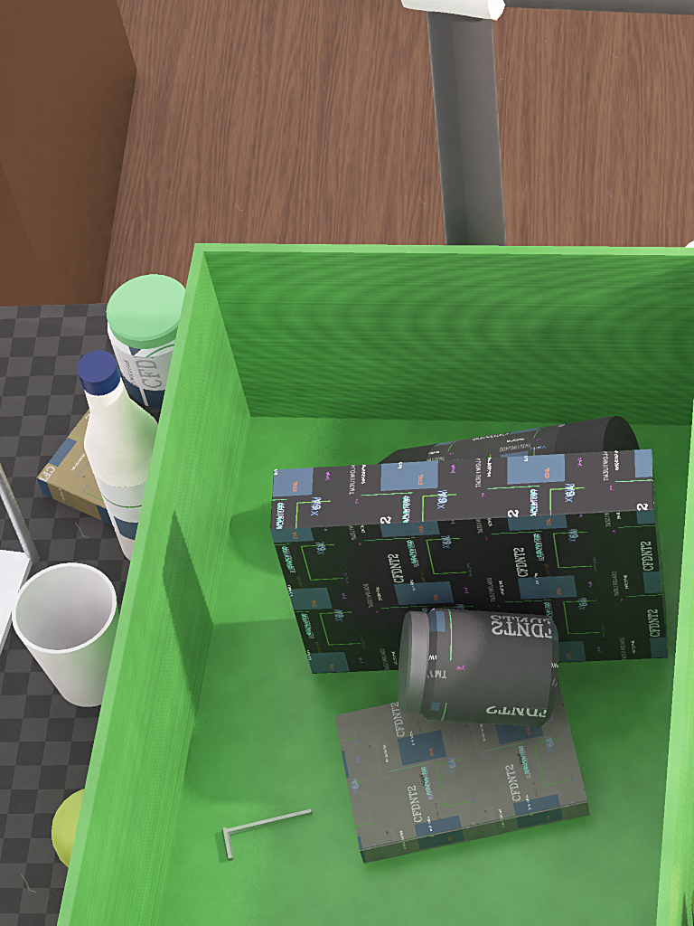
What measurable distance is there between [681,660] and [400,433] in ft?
1.57

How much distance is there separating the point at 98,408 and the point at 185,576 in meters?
0.14

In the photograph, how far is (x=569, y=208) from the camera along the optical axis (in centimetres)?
359.0

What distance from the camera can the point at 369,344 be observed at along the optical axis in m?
2.25

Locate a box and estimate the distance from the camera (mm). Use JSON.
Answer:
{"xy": [473, 552], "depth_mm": 2049}

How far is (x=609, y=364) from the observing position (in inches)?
87.79

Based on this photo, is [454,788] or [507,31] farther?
[507,31]

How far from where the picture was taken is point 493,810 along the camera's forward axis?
208.2 centimetres

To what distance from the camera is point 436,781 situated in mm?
2103

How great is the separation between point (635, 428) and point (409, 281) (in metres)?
0.24

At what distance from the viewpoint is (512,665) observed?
2.06 m

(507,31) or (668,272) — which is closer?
(668,272)

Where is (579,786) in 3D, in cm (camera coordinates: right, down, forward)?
(17.2, 23.9, 208.3)

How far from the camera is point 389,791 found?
6.900ft

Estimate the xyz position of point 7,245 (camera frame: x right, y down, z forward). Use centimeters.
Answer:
(-39.5, -25.3, 328.3)

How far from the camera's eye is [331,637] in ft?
7.06

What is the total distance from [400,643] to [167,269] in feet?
5.17

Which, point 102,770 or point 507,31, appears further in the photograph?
point 507,31

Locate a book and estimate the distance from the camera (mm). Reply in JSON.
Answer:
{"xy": [454, 779], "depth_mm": 2102}
